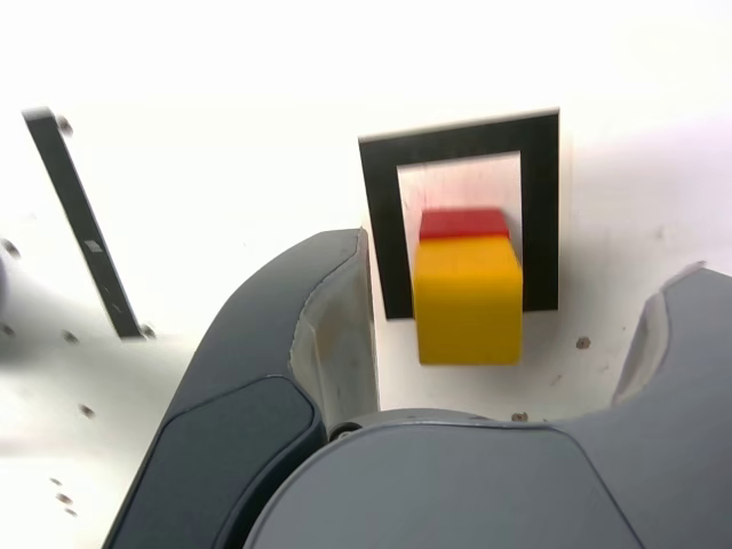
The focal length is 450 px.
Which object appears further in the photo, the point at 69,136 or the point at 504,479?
the point at 69,136

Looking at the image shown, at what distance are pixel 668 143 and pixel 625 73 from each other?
3.9cm

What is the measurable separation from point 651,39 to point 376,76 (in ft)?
0.40

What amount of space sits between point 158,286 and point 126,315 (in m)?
0.04

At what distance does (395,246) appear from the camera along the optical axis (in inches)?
9.82

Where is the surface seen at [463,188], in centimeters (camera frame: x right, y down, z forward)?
(5.2, -4.5, 23.1)

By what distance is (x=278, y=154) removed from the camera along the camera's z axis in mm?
240

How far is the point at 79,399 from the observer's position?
34.0cm

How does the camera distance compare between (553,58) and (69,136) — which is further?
(69,136)

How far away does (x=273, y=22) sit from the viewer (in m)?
0.21

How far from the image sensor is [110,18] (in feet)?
0.74

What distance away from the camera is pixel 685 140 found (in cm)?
20.5

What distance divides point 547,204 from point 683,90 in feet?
0.24

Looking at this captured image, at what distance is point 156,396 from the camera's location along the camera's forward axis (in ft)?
1.07

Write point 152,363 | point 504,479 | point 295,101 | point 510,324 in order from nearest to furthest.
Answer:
point 504,479 → point 510,324 → point 295,101 → point 152,363

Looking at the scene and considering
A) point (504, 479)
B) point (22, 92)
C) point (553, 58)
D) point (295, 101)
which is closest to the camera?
point (504, 479)

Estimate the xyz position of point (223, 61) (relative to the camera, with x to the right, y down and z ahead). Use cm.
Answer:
(-7.1, -10.9, 22.5)

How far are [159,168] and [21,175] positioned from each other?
0.310ft

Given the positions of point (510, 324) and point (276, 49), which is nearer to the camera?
point (510, 324)

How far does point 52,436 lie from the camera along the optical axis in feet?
1.19

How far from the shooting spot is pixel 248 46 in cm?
22.1

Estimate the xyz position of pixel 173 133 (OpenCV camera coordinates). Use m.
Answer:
(-0.104, -0.078, 0.244)
